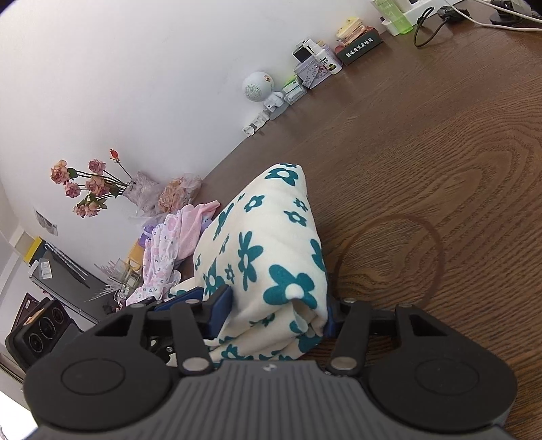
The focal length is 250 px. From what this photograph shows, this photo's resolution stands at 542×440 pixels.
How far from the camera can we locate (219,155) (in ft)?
2.750

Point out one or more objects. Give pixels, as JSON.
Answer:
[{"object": "faint ring stain", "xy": [390, 261]}]

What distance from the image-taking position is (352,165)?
0.226m

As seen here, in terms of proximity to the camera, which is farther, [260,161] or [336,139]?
[260,161]

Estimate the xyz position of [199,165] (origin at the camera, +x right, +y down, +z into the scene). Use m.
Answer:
(-0.264, -0.239, 0.889)

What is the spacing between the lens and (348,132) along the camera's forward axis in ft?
0.882

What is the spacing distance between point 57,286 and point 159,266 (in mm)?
3029

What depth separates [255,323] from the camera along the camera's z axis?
0.122 metres

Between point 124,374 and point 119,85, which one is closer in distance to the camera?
point 124,374

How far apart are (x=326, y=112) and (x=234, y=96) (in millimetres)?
406

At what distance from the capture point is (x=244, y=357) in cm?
13.4

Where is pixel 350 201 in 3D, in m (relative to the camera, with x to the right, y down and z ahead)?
(0.065, -0.024, 0.200)

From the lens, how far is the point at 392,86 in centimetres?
25.1

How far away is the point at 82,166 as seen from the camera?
1.019 meters

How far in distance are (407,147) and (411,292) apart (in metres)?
0.126

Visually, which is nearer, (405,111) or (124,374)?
(124,374)

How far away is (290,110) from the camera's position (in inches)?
21.43

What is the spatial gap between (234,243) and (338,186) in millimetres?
130
